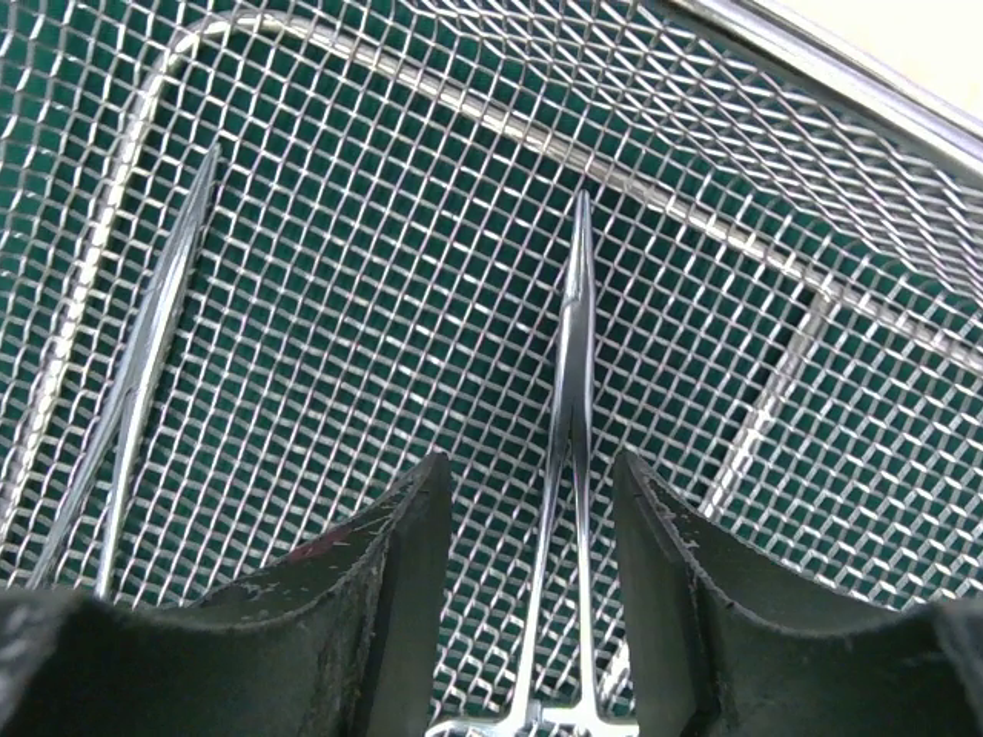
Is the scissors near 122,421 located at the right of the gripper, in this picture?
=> No.
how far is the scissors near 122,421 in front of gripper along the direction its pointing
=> In the pointing direction, the distance still to close between the jaws and the scissors near 122,421 is 7 mm.
